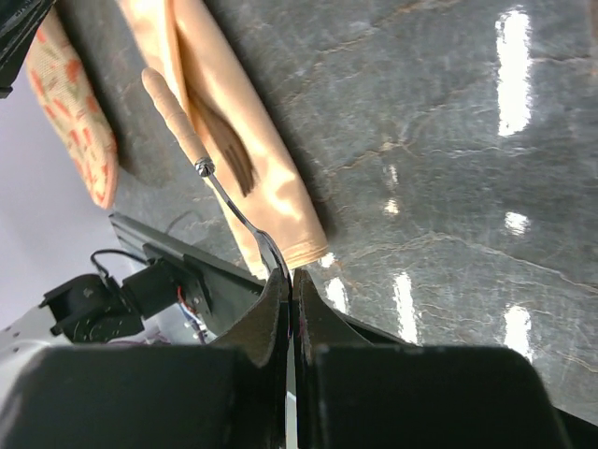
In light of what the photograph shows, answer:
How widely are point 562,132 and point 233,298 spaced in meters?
0.33

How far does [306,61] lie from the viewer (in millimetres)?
179

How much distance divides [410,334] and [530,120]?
0.428 feet

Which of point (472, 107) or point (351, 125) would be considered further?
point (351, 125)

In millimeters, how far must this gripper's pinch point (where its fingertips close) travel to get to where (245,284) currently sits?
218

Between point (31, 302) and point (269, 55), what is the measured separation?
2.359 ft

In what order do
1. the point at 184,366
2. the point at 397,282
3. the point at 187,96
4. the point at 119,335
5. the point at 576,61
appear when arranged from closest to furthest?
the point at 184,366, the point at 576,61, the point at 397,282, the point at 187,96, the point at 119,335

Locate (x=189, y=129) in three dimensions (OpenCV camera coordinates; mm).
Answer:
(-53, -47, 178)

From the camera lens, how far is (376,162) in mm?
173

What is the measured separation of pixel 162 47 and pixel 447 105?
176 millimetres

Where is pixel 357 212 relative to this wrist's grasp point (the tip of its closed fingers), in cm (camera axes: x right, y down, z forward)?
(3.4, -2.8, 4.8)

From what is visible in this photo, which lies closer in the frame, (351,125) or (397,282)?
(351,125)

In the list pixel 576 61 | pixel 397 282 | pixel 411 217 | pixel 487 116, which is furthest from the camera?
pixel 397 282

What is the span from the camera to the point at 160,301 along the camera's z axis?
477mm

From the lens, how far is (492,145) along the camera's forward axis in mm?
131

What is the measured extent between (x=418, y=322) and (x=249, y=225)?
0.344 ft

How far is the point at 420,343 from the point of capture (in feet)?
0.67

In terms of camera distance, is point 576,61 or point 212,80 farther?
point 212,80

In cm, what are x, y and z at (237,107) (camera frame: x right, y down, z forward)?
(-3.4, -6.8, 20.9)

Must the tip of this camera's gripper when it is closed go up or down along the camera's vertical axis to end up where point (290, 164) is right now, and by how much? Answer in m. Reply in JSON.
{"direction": "up", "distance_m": 0.055}

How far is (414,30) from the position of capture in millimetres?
134

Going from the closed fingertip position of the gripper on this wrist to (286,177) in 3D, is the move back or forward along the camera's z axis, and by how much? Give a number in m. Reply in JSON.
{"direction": "forward", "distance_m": 0.056}

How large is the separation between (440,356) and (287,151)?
18.3cm

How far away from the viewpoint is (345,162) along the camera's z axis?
7.40 inches

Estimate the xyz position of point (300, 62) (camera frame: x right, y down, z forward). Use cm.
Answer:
(0.2, -8.2, 18.3)

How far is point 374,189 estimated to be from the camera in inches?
7.14

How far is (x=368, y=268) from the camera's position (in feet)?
0.69
